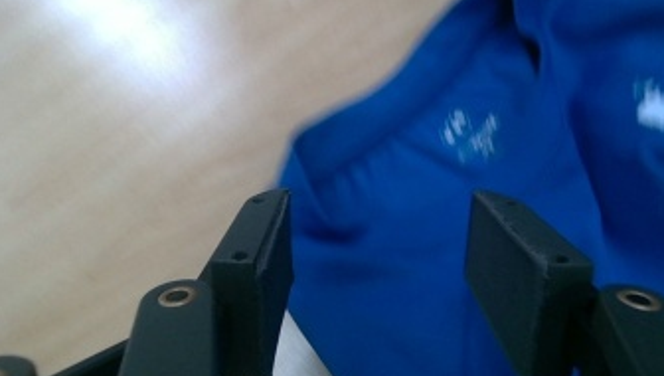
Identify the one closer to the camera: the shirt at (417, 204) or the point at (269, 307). the point at (269, 307)
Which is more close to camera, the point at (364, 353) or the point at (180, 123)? the point at (364, 353)
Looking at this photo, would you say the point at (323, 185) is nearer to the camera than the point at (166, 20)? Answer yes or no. yes
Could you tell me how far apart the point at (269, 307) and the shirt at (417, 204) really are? around 8.6 cm
